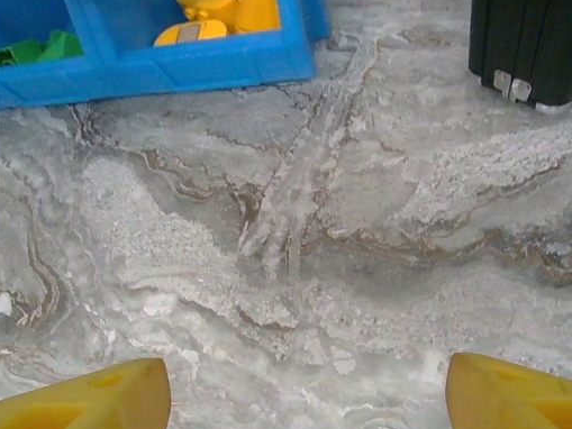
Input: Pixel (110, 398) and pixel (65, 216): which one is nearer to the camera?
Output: The closer one is pixel (110, 398).
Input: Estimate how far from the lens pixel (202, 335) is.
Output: 26.7 cm from the camera.
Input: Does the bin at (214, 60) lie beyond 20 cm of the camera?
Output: Yes
